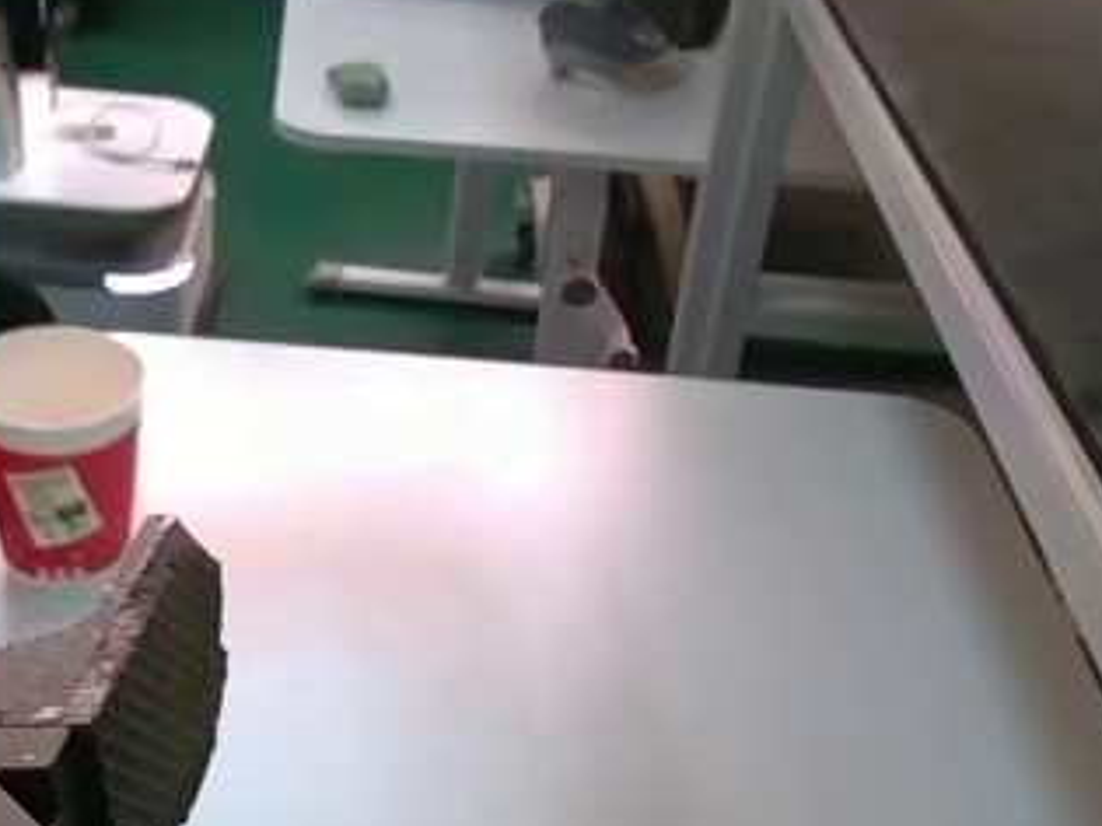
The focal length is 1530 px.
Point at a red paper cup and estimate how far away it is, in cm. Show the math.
Position in the image: (47, 449)
Edges: (47, 327), (47, 582)
Size in pixels = 582 - 327 = 255 px
True size ≈ 12.6 cm
Distance from the camera = focal length × true size / size in pixels = 1530 × 12.6 / 255 = 75.6 cm
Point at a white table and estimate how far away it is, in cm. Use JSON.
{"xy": [578, 771], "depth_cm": 68.5}
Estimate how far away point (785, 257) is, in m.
1.39
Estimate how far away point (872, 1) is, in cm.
102.2
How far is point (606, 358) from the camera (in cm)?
159.4
